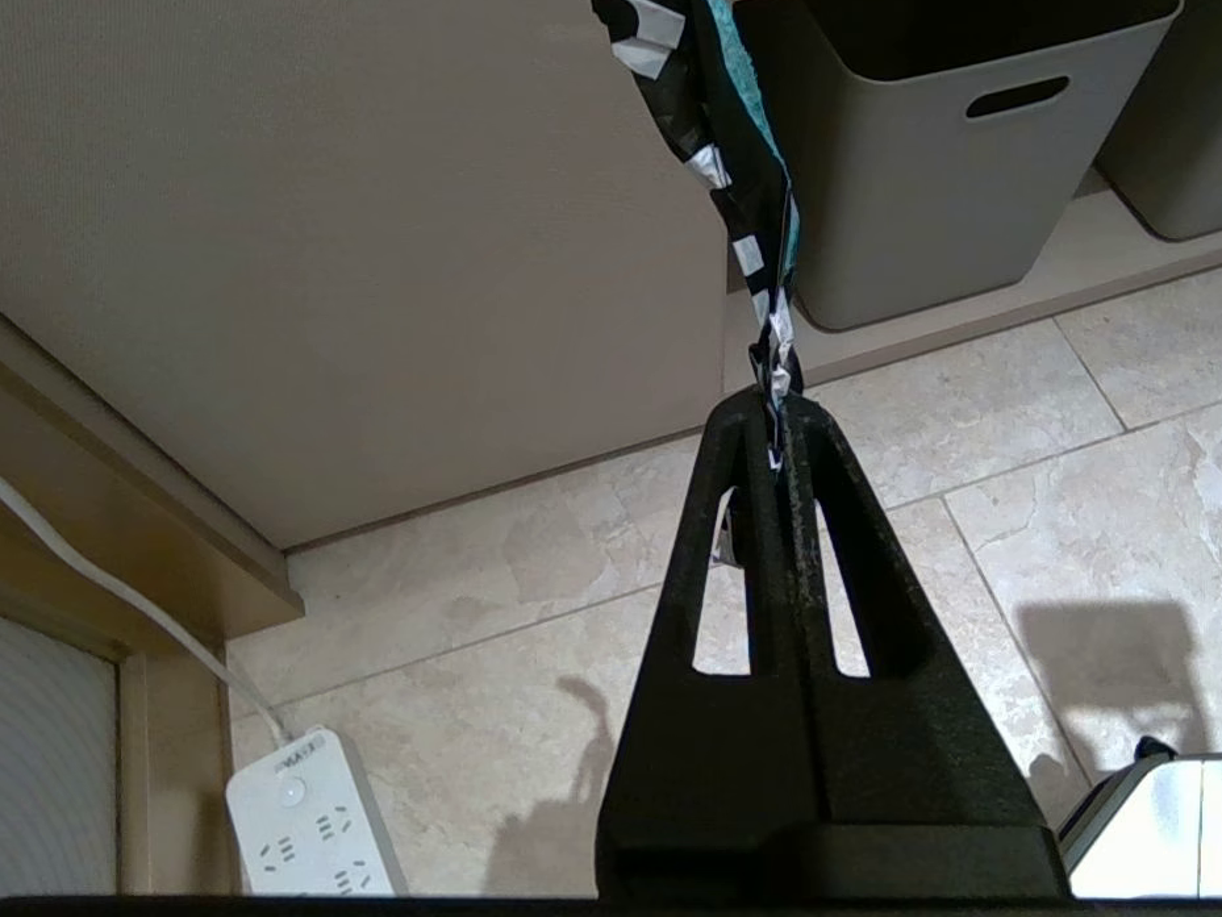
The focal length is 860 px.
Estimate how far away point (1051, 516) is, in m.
0.745
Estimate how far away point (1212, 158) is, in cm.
73.9
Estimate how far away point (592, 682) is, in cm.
68.2
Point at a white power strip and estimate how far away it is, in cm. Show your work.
Position in the image: (300, 800)
Edge pixels: (241, 852), (372, 805)
Span in the image = sqrt((372 - 241)^2 + (852 - 805)^2) = 139 px
Physical span: about 9.4 cm
Depth = focal length * physical span / span in the image = 860 * 9.4 / 139 = 58.2 cm
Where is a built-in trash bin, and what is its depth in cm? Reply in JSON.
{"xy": [949, 76], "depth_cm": 54.8}
